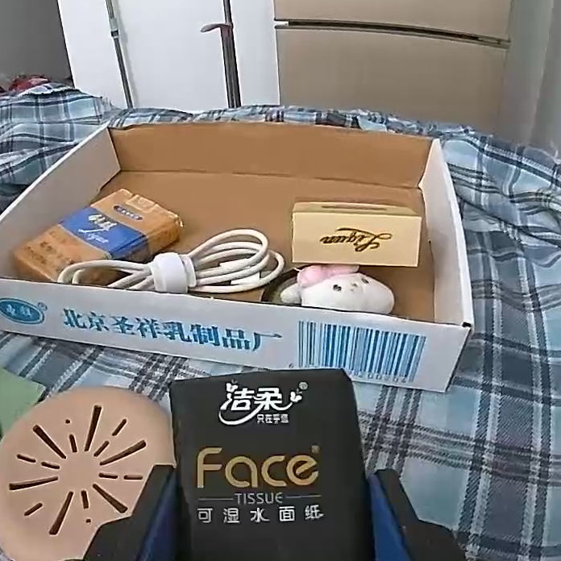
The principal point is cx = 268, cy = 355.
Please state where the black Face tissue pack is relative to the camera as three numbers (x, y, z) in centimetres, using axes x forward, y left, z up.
11.1, -0.1, -3.4
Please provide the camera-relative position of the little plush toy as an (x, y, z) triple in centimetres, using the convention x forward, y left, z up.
21.0, -3.0, 2.7
